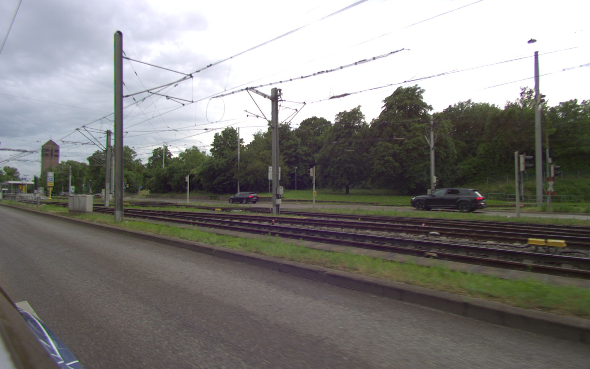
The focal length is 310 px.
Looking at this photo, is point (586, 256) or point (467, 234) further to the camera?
point (467, 234)

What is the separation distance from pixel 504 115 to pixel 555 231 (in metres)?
40.5

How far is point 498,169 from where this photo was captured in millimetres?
43913

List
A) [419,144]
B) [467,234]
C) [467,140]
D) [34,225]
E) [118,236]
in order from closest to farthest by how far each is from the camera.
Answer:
1. [118,236]
2. [467,234]
3. [34,225]
4. [419,144]
5. [467,140]

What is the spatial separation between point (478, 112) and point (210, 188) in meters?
44.8

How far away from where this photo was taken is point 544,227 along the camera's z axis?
11536 millimetres

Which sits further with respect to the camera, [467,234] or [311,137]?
[311,137]

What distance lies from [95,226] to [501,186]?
1874 inches

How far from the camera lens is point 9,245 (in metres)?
8.62

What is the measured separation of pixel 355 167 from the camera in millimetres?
40558

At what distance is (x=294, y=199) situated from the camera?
1499 inches

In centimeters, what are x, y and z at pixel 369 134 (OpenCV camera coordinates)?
(1086, -652, 4193)

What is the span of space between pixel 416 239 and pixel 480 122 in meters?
47.6

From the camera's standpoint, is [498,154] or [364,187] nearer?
[498,154]

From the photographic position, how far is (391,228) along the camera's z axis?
475 inches

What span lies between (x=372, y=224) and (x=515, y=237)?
16.3ft

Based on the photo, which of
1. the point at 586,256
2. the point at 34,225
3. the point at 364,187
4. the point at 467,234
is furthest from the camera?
the point at 364,187

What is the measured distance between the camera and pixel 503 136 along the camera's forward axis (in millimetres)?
42838

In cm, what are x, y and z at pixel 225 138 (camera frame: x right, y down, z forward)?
(-1323, -898, 6252)

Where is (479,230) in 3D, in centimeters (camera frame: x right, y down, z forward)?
(660, 160, 1069)

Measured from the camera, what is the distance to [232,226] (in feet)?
46.1

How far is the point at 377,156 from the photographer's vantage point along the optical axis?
39359mm

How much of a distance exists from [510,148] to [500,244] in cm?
4391
